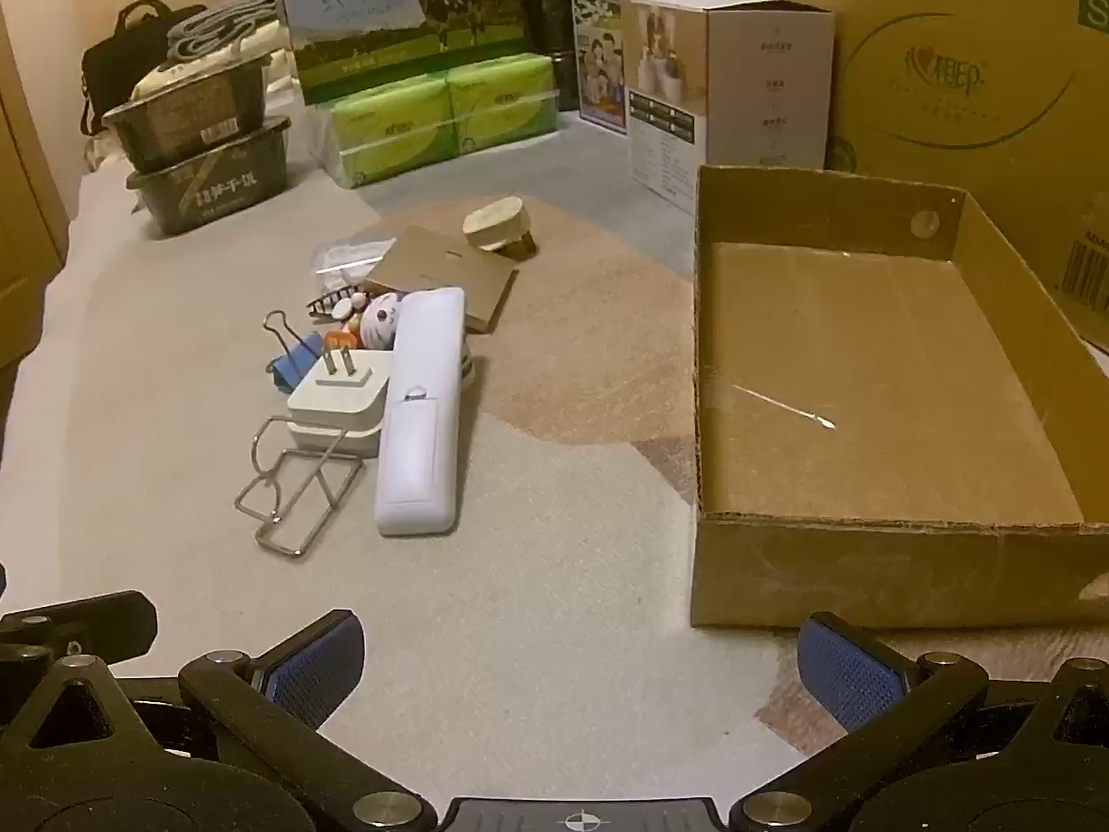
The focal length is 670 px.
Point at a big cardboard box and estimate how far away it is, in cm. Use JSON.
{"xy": [917, 446], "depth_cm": 31.6}
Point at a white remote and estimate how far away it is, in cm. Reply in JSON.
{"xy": [416, 473], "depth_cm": 29.8}
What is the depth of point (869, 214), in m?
0.44
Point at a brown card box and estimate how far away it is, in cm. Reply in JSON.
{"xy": [422, 261], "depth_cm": 43.1}
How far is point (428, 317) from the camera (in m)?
0.35
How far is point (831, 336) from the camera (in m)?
0.39
